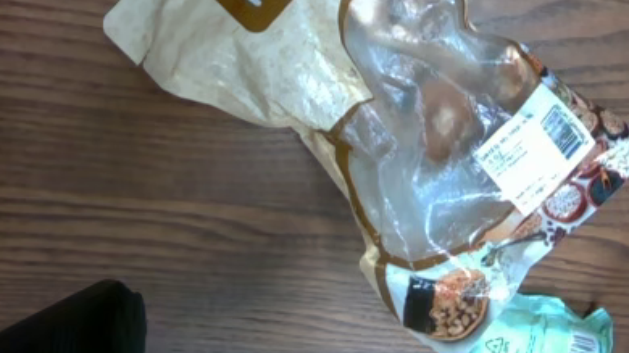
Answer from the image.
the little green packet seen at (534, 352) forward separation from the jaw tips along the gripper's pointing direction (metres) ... 0.112
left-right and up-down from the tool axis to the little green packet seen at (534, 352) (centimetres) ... right: 7.3, down: 14.1
